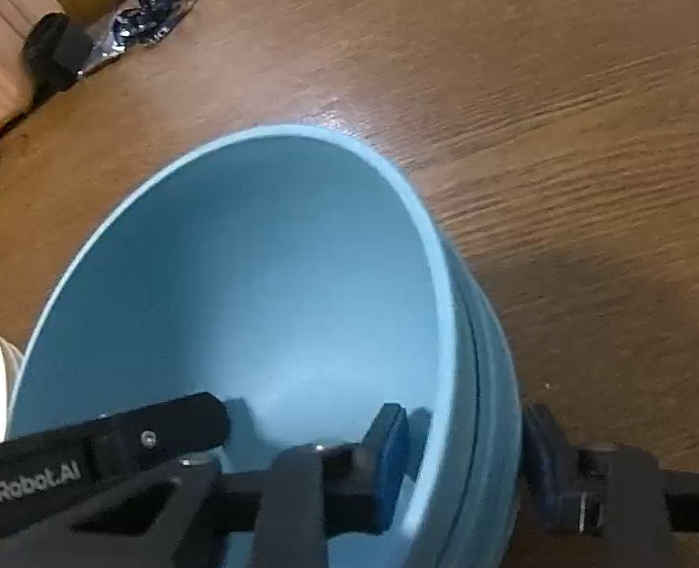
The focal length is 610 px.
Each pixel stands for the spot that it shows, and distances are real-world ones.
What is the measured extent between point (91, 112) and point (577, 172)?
1.473 ft

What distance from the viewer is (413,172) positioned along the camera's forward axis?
280 millimetres

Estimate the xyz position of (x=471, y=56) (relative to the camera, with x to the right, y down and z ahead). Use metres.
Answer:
(0.062, -0.120, 0.301)

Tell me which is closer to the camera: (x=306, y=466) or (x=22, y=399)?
(x=306, y=466)

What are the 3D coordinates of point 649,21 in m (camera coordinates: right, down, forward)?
(0.145, -0.133, 0.256)

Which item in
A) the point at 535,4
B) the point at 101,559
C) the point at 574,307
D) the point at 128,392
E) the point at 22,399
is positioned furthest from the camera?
the point at 535,4

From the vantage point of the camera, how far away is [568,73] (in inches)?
10.40

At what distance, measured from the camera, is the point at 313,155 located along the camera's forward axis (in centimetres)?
15.1

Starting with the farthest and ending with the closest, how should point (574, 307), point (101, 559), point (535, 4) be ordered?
point (535, 4), point (574, 307), point (101, 559)

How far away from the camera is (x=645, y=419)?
17.9cm

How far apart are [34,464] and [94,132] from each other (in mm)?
424

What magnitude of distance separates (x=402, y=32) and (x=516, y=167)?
0.14 metres

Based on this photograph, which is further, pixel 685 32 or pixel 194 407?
pixel 685 32

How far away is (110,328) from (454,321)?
12.6 centimetres

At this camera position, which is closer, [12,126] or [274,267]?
[274,267]

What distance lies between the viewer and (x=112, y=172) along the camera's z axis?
0.43 m

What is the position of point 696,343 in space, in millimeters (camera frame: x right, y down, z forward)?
(116, 21, 181)

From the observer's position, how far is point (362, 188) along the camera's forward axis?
14.9 centimetres

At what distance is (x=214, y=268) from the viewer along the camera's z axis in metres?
0.19

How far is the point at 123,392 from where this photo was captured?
0.19 metres

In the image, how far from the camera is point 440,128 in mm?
285

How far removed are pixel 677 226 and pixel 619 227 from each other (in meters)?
0.02

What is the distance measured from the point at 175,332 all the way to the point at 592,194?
166 mm
